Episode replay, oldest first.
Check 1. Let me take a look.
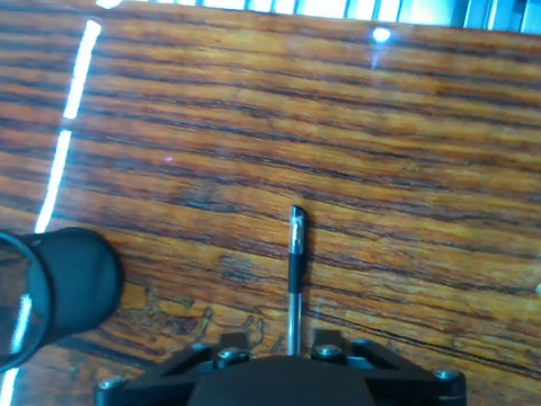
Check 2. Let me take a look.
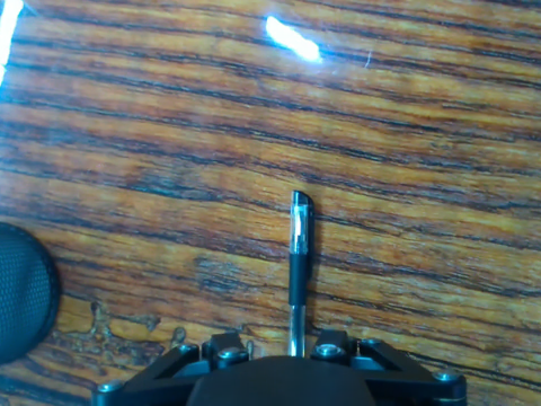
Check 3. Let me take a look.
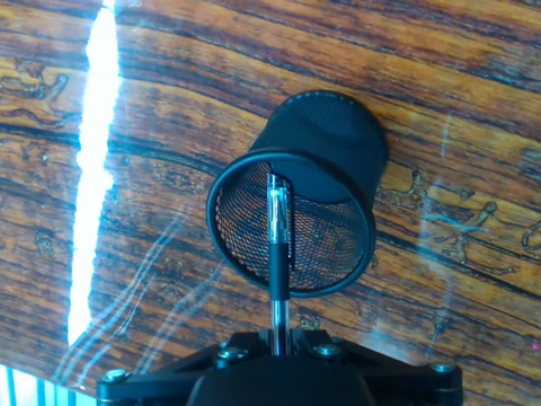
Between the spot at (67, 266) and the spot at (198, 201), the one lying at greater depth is the spot at (67, 266).
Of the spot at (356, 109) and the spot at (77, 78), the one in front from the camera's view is the spot at (356, 109).
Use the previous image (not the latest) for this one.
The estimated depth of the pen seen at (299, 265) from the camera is 288 mm.
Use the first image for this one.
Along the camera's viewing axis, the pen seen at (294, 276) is 377 mm out.
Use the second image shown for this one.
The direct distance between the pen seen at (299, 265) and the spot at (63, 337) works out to 144 mm.
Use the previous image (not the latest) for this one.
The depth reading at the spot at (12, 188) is 309 mm.
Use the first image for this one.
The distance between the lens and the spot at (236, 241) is 395 mm.
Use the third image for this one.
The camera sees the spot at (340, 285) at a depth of 269 mm.
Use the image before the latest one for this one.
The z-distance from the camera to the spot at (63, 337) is 303 mm.
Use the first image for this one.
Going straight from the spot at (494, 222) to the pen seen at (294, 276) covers 148 mm.
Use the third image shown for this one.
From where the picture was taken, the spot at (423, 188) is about 334 mm away.
